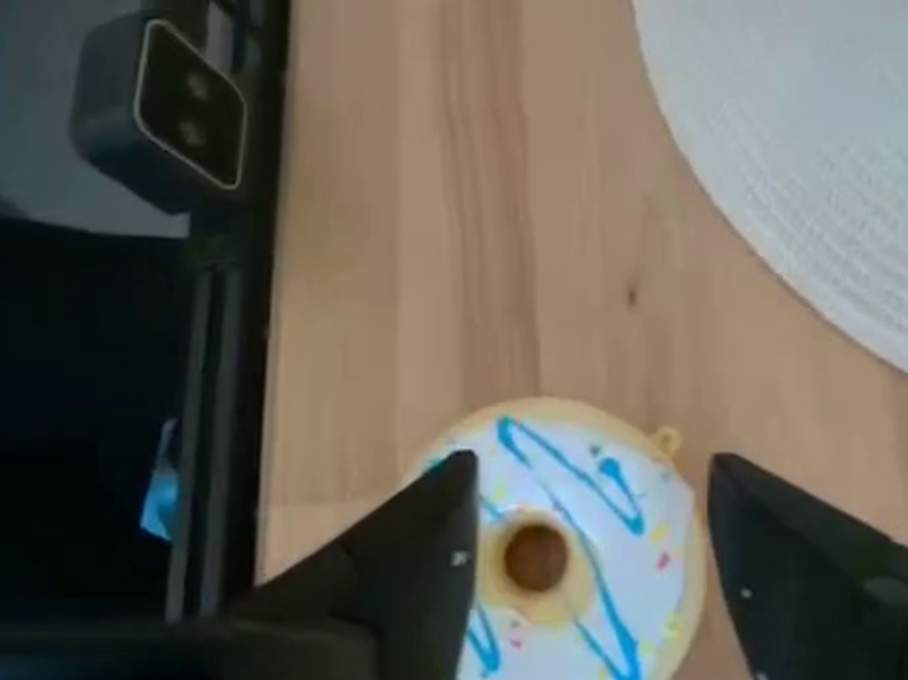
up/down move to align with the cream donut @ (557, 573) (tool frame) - down by 4.9 cm
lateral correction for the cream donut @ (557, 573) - left by 0.5 cm
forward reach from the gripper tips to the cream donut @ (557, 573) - 4.5 cm
